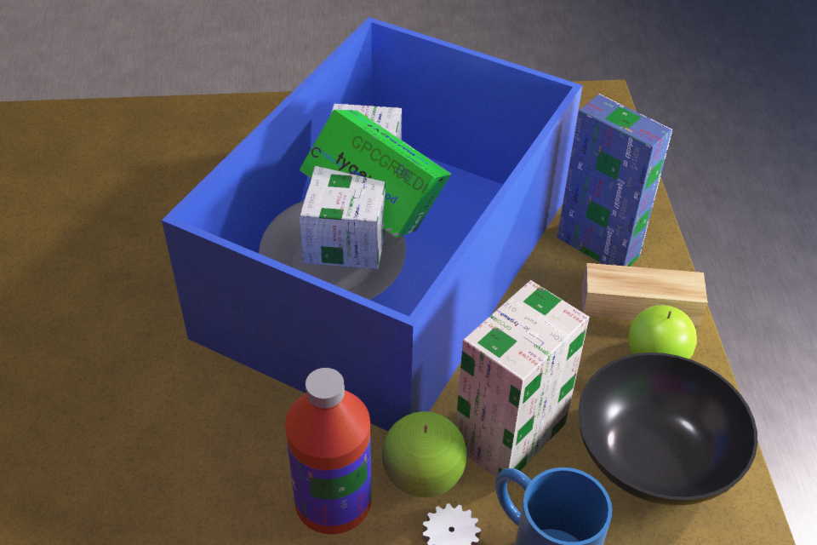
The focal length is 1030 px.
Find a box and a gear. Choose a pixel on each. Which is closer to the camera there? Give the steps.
Box: pixel (612, 181), depth ~ 106.3 cm
Gear: pixel (451, 527), depth ~ 91.0 cm
Depths: 91.0 < 106.3
Closer: gear
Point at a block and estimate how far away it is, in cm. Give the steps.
Position in the image: (641, 291)
Edge pixels: (582, 289), (706, 299)
Apparent span = sqrt((706 - 582)**2 + (299 - 289)**2) = 124 px
True span ~ 12.8 cm
Distance from the camera = focal length * true span / apparent span = 1030 * 12.8 / 124 = 106.3 cm
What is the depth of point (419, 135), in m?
1.24
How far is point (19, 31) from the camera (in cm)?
251.6
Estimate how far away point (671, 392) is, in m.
1.00
